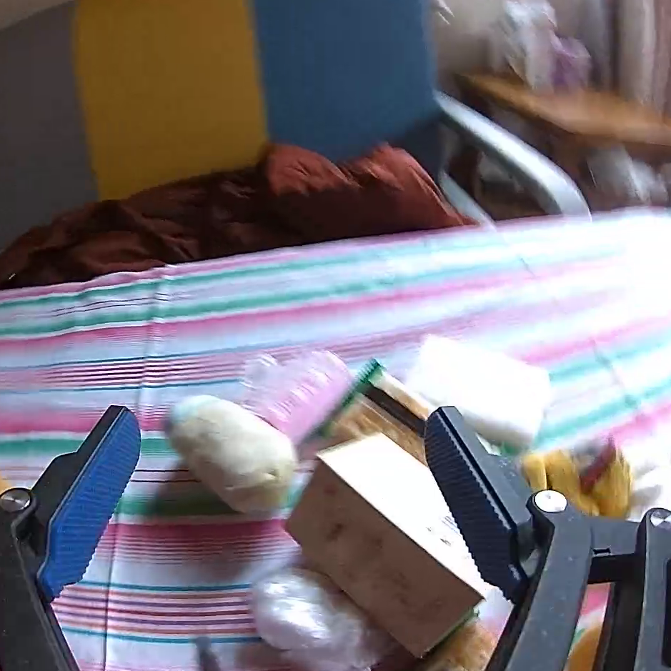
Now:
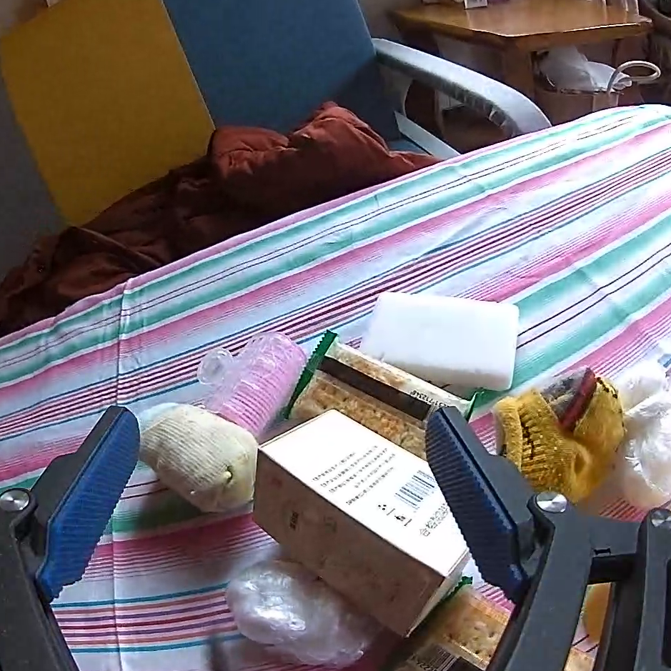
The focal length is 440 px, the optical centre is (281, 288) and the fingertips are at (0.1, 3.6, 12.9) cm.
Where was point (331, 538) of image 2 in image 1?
[373, 553]
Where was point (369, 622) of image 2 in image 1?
[386, 640]
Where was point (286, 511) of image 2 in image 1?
[330, 521]
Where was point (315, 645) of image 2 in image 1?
[332, 656]
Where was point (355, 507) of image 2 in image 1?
[406, 526]
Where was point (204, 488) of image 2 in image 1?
[242, 486]
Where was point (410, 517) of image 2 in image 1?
[452, 541]
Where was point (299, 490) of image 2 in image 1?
[352, 502]
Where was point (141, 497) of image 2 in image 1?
[159, 483]
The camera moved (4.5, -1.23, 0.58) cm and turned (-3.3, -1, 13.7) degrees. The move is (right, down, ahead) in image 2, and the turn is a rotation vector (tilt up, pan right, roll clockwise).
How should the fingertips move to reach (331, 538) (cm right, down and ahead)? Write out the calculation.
Same point in image 1: (373, 553)
Lens distortion: too large to triangulate
Depth by eye ≈ 15.6 cm
Right of the camera ≈ 2.0 cm
Down from the camera ≈ 10.1 cm
From the fingertips = (right, down, depth) − fingertips = (2.0, 10.1, 15.6) − (0.1, 3.6, 12.9) = (1.9, 6.5, 2.7) cm
Between the fingers? no
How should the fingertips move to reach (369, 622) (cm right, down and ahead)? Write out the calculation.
Same point in image 1: (386, 640)
Lens distortion: too large to triangulate
Depth by eye ≈ 14.8 cm
Right of the camera ≈ 3.8 cm
Down from the camera ≈ 14.6 cm
From the fingertips = (right, down, depth) − fingertips = (3.8, 14.6, 14.8) − (0.1, 3.6, 12.9) = (3.7, 11.0, 1.9) cm
Between the fingers? no
